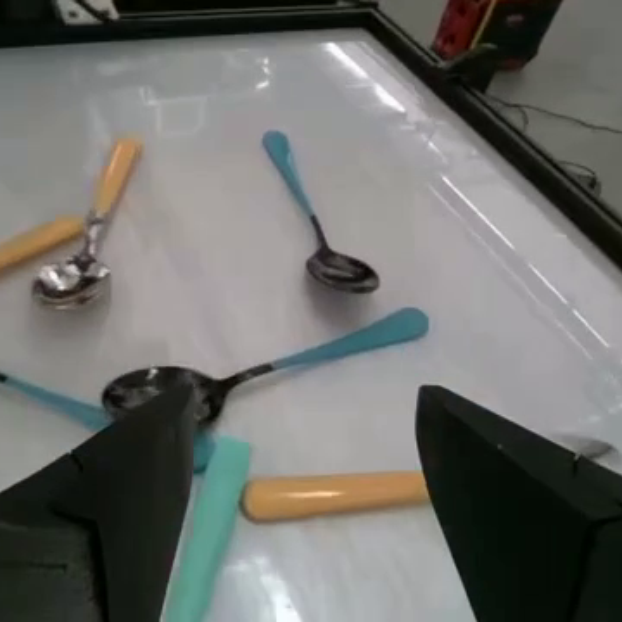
[request] After applying np.flipud to the image, which would appear higher, the black-bowled blue spoon at (266,367) or the orange handle at (336,495)?
1. the black-bowled blue spoon
2. the orange handle
[reply] 2
[request] Scrolling through this picture from its lower end, which of the orange handle at (336,495) or the black-bowled blue spoon at (266,367) do you come across first?
1. the black-bowled blue spoon
2. the orange handle
[reply] 2
